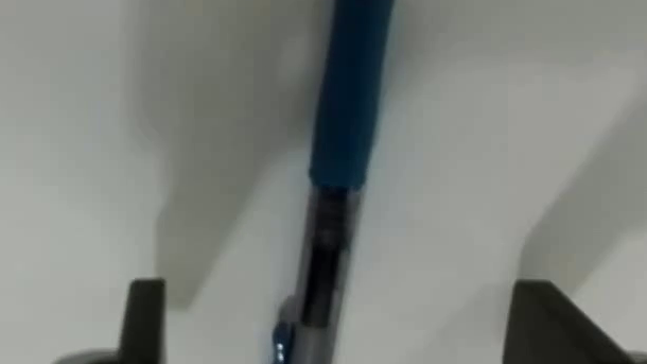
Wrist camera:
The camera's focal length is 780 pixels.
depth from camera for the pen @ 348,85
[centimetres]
around 14.5 centimeters
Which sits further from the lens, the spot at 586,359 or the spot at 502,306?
the spot at 502,306
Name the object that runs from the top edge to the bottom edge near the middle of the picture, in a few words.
A blue and clear pen
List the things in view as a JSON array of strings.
["pen", "white surface", "dark gripper fingers"]
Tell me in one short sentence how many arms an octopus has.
An octopus has eight arms.
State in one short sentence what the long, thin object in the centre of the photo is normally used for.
It is normally used for writing or drawing.
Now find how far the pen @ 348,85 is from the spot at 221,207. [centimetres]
around 3.6 centimeters
